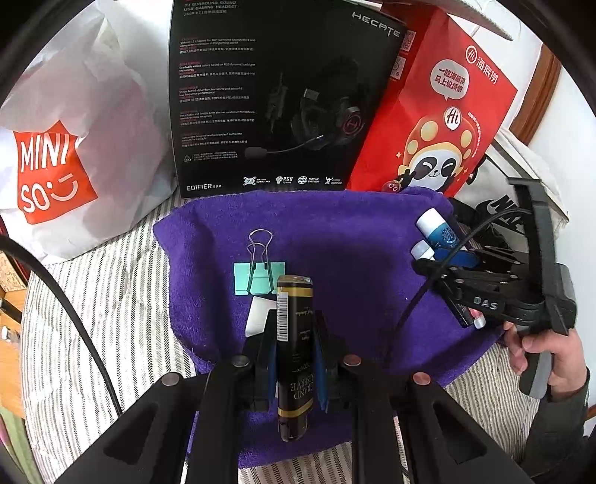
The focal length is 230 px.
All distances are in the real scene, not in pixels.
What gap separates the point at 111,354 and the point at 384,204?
319mm

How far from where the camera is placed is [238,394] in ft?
0.223

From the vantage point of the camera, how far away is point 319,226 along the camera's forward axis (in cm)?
23.5

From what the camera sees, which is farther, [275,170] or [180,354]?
[275,170]

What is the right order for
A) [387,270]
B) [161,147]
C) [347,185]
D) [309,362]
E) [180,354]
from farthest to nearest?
[347,185]
[387,270]
[161,147]
[180,354]
[309,362]

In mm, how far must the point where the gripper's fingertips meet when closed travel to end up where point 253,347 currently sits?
45

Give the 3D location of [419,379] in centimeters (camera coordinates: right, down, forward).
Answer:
(4.4, 4.3, 6.3)

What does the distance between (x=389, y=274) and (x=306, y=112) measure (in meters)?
0.184

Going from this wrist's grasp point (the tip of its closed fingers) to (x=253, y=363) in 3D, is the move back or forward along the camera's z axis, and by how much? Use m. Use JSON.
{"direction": "back", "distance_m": 0.051}

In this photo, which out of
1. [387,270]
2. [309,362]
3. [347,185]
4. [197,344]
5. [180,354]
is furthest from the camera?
[347,185]

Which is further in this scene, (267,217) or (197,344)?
(267,217)

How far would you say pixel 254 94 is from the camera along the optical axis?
0.524 feet

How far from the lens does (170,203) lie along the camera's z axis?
23.1 centimetres

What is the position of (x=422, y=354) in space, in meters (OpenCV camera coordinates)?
(0.122, 0.091, 0.179)

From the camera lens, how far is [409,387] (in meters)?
0.063

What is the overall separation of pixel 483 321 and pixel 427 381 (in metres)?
0.231

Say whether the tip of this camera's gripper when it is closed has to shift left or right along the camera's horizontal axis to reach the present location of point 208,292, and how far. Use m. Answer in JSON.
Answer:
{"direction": "left", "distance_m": 0.063}

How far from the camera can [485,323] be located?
0.657ft

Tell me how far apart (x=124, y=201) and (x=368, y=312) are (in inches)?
9.77

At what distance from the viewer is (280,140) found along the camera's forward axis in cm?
20.9

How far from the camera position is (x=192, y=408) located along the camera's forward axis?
65 millimetres

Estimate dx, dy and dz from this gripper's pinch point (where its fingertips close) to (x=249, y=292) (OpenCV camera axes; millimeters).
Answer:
(-36, -7, 50)

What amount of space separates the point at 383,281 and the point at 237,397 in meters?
0.188

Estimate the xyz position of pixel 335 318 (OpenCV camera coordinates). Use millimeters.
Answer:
(35, 51, 187)

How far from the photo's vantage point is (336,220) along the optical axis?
0.242m

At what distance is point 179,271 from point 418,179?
1.000 ft

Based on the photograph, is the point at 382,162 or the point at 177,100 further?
the point at 382,162
